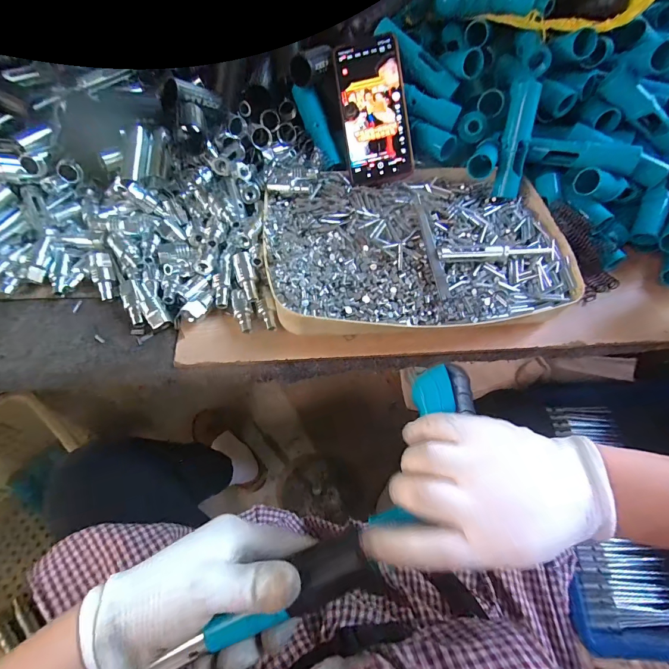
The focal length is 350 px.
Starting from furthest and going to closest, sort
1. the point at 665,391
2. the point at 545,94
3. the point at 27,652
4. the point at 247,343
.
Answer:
the point at 665,391, the point at 545,94, the point at 247,343, the point at 27,652

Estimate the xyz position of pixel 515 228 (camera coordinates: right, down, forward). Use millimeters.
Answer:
(213, -125, 418)

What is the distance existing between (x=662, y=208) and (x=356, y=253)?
0.40m

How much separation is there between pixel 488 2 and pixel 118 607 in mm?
706

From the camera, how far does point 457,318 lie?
13.85 inches

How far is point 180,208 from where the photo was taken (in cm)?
42.7

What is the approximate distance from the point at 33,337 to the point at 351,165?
0.40 metres

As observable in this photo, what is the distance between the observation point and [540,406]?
517 millimetres

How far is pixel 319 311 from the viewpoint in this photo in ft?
1.10

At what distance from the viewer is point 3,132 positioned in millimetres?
423

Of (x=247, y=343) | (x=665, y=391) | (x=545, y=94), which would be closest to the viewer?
(x=247, y=343)

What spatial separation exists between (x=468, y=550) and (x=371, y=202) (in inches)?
13.91

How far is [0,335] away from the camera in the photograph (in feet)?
1.19

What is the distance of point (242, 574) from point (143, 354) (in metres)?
0.23

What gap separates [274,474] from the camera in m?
0.87

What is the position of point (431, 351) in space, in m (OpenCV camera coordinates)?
(0.104, 0.018, 0.379)

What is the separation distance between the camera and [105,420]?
0.79 meters

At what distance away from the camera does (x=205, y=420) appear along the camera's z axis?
2.875ft

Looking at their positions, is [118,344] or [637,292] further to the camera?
[637,292]

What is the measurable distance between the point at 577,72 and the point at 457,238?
271 mm

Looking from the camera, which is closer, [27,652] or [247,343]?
[27,652]

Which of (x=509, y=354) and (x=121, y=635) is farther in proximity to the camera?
(x=509, y=354)

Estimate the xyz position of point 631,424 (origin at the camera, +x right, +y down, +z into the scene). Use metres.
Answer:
(0.496, 0.151, 0.592)
